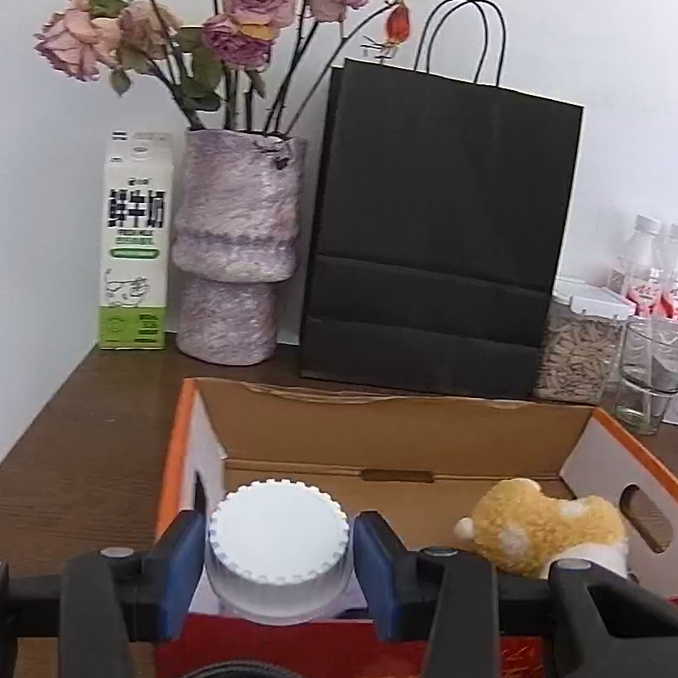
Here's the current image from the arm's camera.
Q1. Of the right or left border of the picture, which does the yellow-and-white plush toy sit away from?
A1. left

Q2. A vertical partition drawn in the image halfway between the yellow-and-white plush toy and the white ribbed cap seen at (278, 538) splits the picture in two. Which part holds the white ribbed cap seen at (278, 538): right or left?
A2. left

Q3. Would shoving the black paper bag seen at (447, 180) leftward bring it closer to the middle of the picture?
A3. yes

Q4. Which way should the gripper drift, left or right, to steer clear of the milk carton seen at (137, 169)?
A4. right

